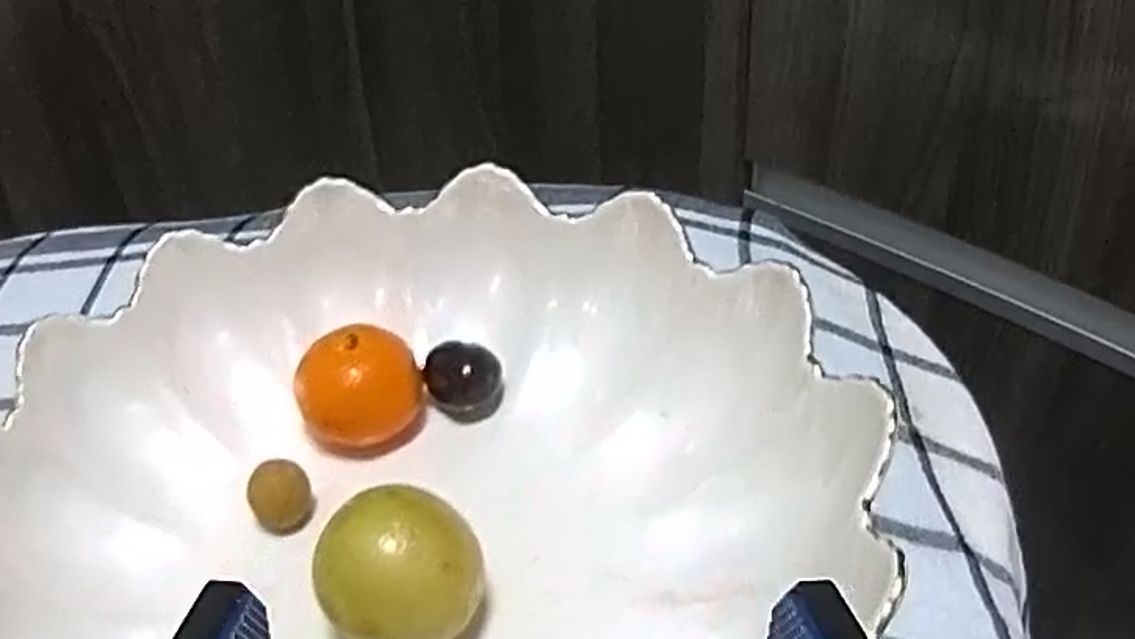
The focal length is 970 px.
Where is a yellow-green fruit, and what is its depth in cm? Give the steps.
Location: (395, 559)
Opposite edges: (313, 570), (482, 570)
Apparent size = 482 - 313 = 169 px
Actual size ~ 4.7 cm
Distance from the camera = focal length * actual size / apparent size = 970 * 4.7 / 169 = 27.0 cm
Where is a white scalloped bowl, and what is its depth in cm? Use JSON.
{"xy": [664, 469], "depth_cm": 31.6}
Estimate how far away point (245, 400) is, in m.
0.351
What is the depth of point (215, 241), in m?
0.352
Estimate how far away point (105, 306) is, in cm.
43.0
